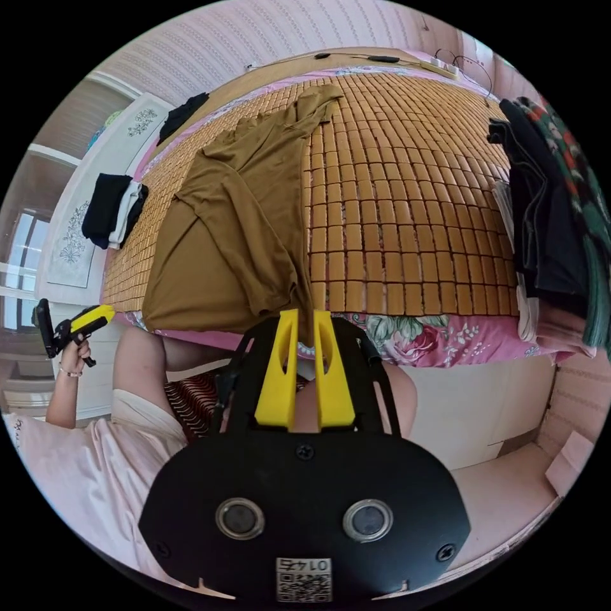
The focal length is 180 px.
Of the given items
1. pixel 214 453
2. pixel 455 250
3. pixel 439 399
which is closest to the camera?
pixel 214 453

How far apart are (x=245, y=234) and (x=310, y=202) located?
0.104m

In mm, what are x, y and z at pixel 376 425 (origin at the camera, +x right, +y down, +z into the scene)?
(26, 43, 53)

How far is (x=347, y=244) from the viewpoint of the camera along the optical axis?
201 mm

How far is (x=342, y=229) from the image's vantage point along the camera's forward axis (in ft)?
0.670

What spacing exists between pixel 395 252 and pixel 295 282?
12.3cm

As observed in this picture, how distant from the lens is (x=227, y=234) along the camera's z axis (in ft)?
0.839

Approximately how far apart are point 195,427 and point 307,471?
35.7cm

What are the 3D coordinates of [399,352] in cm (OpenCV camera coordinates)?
(10.9, 5.4, 18.5)

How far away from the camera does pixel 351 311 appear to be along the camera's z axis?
0.632 feet

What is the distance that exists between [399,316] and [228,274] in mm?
236

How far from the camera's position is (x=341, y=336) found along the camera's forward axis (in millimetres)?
92

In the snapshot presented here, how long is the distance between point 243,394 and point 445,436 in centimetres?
89.7

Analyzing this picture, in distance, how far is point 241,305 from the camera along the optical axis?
0.778 feet

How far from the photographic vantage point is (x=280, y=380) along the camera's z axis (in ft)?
0.230

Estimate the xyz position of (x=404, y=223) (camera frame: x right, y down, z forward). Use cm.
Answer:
(11.8, -9.8, 18.1)

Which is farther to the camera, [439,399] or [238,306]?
[439,399]

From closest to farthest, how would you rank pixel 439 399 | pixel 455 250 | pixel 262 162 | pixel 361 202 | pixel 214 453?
pixel 214 453
pixel 455 250
pixel 361 202
pixel 262 162
pixel 439 399

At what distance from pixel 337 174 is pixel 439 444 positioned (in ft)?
3.188

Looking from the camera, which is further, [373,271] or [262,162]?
[262,162]

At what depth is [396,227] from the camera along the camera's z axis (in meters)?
0.184

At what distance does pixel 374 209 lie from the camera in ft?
0.633

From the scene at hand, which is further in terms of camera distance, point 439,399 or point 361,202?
point 439,399
